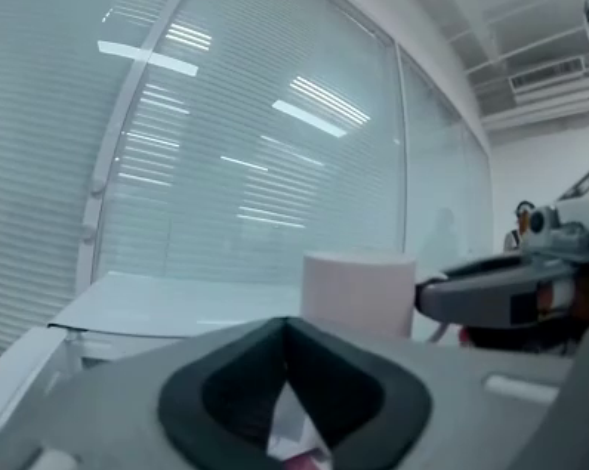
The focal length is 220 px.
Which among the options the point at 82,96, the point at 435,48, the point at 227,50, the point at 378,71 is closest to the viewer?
the point at 82,96

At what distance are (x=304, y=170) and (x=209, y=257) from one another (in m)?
0.400

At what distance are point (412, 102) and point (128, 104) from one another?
147.0 centimetres

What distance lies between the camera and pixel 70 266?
0.340 meters

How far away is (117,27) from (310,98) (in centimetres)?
65.8

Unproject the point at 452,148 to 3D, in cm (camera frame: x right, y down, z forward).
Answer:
(128.3, -66.1, 153.8)

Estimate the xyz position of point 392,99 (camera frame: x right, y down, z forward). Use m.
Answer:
(0.551, -0.719, 1.043)

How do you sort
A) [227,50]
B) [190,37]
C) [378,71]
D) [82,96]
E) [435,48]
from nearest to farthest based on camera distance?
[82,96] < [190,37] < [227,50] < [378,71] < [435,48]

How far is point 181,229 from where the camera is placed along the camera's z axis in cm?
49.3

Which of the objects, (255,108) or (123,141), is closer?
(123,141)

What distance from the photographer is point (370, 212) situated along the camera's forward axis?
0.901 m

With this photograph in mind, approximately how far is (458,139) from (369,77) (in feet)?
4.257

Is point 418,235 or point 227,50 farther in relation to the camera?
point 418,235

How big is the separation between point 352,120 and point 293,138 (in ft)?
1.119

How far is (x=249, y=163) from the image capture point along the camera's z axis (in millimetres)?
592

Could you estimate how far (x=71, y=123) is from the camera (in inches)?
12.71

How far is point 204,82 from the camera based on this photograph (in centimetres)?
50.3

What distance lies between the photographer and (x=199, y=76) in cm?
49.2

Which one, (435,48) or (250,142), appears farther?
(435,48)

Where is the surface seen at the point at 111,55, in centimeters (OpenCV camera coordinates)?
(-45.7, -44.9, 34.6)

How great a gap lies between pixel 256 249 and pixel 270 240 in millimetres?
48

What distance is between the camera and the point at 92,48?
0.315m

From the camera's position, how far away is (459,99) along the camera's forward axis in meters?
1.796
